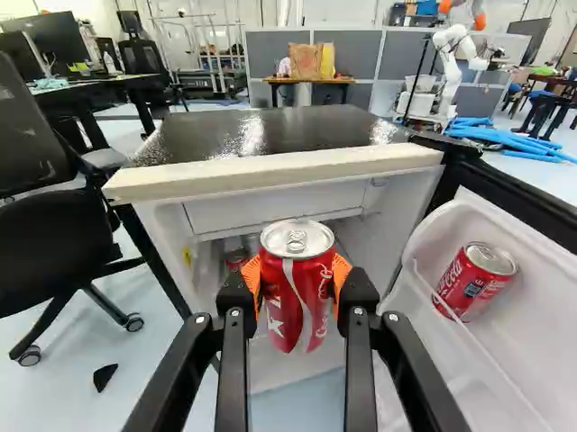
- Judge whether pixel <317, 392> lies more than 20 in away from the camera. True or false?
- True
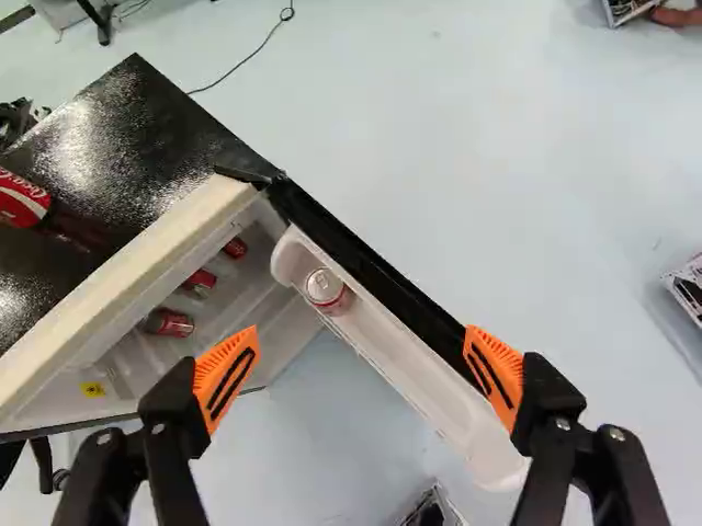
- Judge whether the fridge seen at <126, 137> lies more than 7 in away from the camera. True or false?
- True
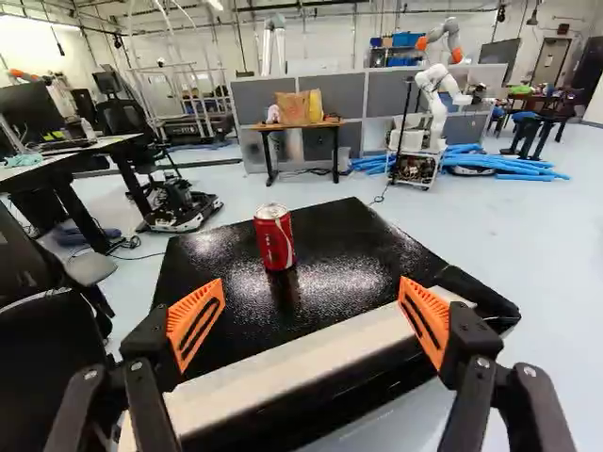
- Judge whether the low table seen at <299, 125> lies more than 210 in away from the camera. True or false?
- False
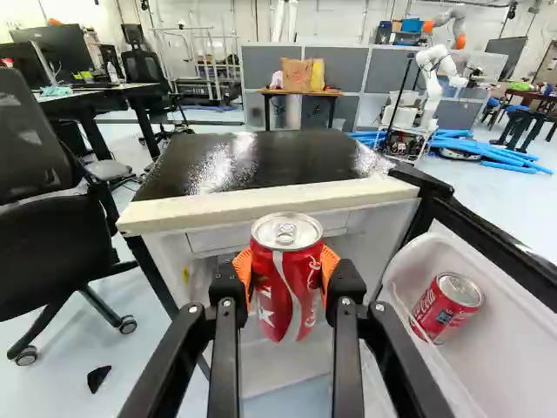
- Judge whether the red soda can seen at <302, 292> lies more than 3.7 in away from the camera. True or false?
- True
